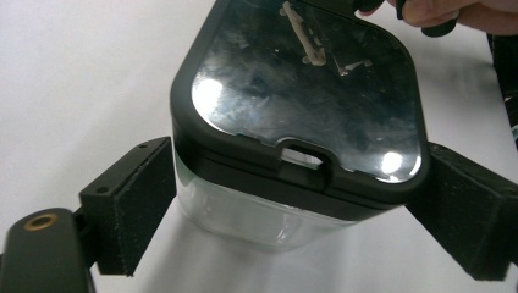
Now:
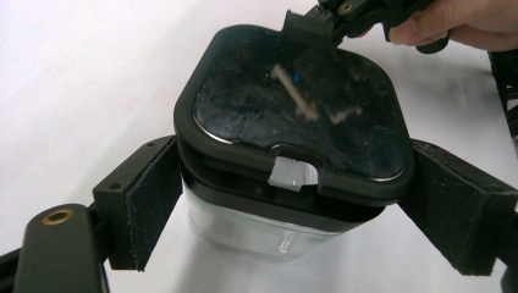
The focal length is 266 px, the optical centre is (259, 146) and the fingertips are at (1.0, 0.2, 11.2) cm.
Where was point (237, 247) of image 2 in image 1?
[231, 235]
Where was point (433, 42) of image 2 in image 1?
[442, 23]
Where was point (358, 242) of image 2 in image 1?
[359, 234]
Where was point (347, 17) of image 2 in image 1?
out of view
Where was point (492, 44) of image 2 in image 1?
[502, 28]
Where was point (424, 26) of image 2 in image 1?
[440, 1]
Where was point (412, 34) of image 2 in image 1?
[427, 10]
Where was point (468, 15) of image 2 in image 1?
out of view
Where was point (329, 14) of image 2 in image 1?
out of view
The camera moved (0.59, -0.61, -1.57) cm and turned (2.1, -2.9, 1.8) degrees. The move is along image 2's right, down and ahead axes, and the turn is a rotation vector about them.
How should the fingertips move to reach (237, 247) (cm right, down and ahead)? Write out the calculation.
Match in image 1: (231, 235)
Lens distortion: small
Without the rotation = (231, 235) rotated by (-2.1, 2.9, -1.8) degrees = (247, 246)
Disparity in x = 247 − 237 = 10 px
Pixels from centre = 247 − 259 = -12 px
Depth = (focal length × move right − pixels from centre × move ahead) / disparity = (266 × 0.59 − (-12) × (-1.57)) / 10 = (156.94 − 18.84) / 10 = 138.1 / 10 = 13.8 cm
Right of the camera = (x − centre x) × depth / focal length = (237 − 259) × 13.8 / 266 = -1.1 cm
Down from the camera = (y − centre y) × depth / focal length = (247 − 146) × 13.8 / 266 = 5.2 cm
Offset = (right, down, depth) − fingertips = (-1.1, 5.2, 13.8) − (1.0, 0.2, 11.2) = (-2.1, 5.0, 2.6) cm
If I closed now, would that point be between the fingertips? no
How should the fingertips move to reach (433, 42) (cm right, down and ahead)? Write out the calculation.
Match in image 1: (442, 23)
Lens distortion: small
Without the rotation = (442, 23) rotated by (-2.1, 2.9, -1.8) degrees = (455, 24)
Disparity in x = 455 − 433 = 22 px
Pixels from centre = 455 − 259 = 196 px
Depth = (focal length × move right − pixels from centre × move ahead) / disparity = (266 × 0.59 − 196 × (-1.57)) / 22 = (156.94 − (-307.72)) / 22 = 464.66 / 22 = 21.1 cm
Right of the camera ≈ 14.0 cm
Down from the camera ≈ -8.4 cm
Offset = (right, down, depth) − fingertips = (14.0, -8.4, 21.1) − (1.0, 0.2, 11.2) = (13.0, -8.6, 9.9) cm
If I closed now, would that point be between the fingertips? no
